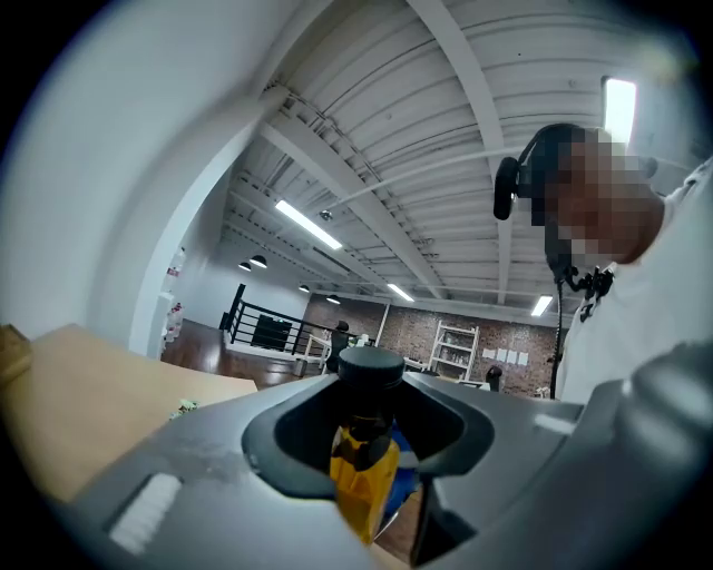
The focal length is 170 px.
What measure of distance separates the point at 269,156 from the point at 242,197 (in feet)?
3.978

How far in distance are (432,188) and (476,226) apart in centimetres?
88.3

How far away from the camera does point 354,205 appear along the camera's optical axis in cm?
199.2

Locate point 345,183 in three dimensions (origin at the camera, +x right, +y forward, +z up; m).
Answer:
(-0.178, 1.768, 1.237)

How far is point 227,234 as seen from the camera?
15.312ft

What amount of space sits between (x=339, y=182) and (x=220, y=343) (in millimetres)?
3598

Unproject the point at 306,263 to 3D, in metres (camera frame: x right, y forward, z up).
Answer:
(-1.692, 5.075, 0.802)

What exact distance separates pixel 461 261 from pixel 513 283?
4.737 feet

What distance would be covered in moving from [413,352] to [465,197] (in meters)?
4.284

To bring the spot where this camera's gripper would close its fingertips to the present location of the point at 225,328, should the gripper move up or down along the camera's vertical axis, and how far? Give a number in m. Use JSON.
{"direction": "down", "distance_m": 0.933}

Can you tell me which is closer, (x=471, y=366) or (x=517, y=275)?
(x=517, y=275)

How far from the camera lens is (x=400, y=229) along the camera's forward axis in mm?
2613

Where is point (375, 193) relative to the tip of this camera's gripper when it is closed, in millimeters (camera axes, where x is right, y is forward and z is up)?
(195, 2012, 1372)

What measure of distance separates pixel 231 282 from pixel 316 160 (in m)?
5.335

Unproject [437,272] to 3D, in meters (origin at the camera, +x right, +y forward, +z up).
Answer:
(1.809, 3.797, 0.400)

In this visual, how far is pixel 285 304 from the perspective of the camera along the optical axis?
5470 millimetres

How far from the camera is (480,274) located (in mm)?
3144

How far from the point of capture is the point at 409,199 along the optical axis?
2053mm

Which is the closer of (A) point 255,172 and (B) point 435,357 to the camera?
(A) point 255,172

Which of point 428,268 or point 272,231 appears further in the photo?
point 272,231

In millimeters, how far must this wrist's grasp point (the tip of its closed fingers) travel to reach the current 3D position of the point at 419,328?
5254

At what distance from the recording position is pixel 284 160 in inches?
73.79

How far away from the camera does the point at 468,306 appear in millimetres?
4238

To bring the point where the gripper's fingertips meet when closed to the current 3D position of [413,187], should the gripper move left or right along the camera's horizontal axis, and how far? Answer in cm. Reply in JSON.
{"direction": "right", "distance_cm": 63.7}

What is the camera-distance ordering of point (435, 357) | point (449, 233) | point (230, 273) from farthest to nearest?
point (230, 273) > point (435, 357) > point (449, 233)

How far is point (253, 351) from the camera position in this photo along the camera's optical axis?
2.954m

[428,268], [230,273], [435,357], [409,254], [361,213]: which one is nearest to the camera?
[361,213]
